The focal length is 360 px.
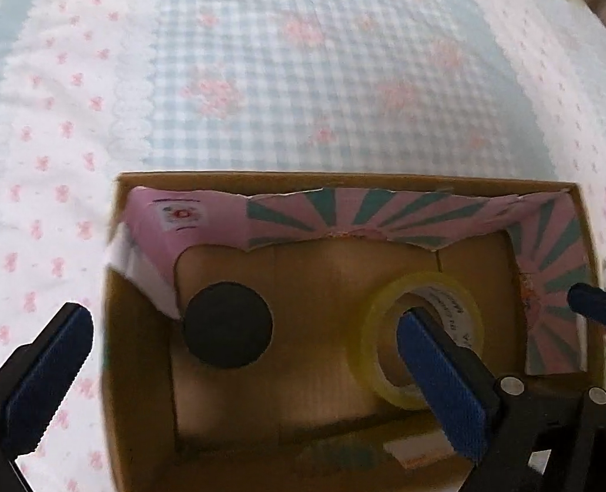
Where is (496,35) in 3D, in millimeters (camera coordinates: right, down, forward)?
(300, -292, 408)

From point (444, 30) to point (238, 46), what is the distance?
0.897 feet

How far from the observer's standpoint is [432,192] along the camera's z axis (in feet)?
0.641

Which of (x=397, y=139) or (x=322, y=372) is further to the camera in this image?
(x=397, y=139)

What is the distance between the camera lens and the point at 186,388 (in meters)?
0.216

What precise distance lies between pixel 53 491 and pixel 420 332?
0.282 metres

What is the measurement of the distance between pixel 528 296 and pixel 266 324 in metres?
0.231

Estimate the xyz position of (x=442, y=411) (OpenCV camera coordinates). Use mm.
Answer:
(41, 47, 89)

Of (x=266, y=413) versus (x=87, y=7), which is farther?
(x=87, y=7)

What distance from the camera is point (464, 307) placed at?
0.239 m

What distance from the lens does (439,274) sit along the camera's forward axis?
245 mm

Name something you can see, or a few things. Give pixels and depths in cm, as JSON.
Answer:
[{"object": "open cardboard box", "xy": [207, 487], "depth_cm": 16.1}, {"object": "yellow tape roll", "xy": [376, 334], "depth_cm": 23.1}, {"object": "black-capped bottle", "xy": [229, 325], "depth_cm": 19.8}]

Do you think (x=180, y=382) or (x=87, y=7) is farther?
(x=87, y=7)

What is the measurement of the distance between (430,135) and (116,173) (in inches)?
11.17

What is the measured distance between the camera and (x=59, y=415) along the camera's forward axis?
0.648ft

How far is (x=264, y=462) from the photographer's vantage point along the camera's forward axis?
198 mm

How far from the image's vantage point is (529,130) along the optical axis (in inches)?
14.43

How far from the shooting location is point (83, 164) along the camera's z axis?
0.807 feet
